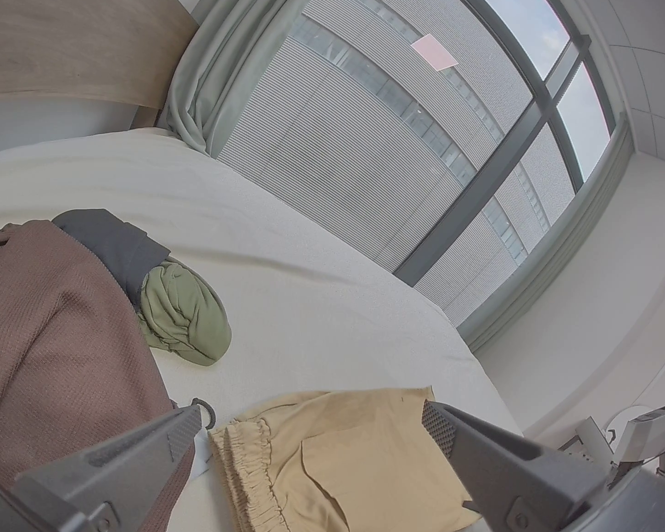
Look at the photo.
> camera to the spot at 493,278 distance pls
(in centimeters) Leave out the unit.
165.4
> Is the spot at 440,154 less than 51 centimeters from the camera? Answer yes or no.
No.
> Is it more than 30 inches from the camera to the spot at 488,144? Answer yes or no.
Yes.
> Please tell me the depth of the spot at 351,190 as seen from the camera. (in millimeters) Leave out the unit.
1271
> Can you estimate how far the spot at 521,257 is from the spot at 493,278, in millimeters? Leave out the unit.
310
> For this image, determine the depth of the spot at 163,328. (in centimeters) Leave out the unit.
19.8
